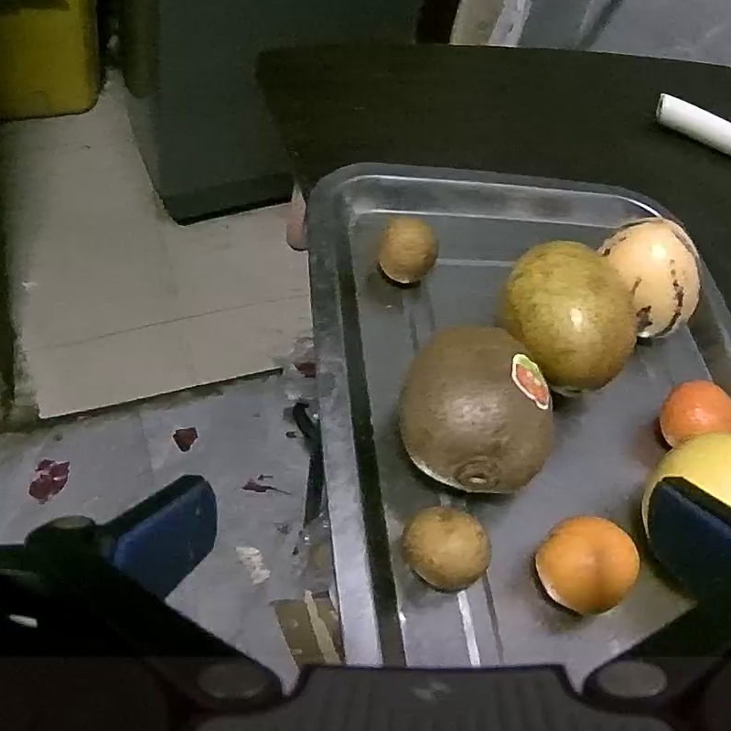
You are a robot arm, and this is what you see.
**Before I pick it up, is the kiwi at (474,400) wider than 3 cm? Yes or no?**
yes

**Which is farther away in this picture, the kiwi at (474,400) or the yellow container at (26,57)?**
the yellow container

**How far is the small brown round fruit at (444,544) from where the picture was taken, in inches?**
8.1 in

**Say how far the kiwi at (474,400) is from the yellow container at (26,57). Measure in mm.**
1531 mm

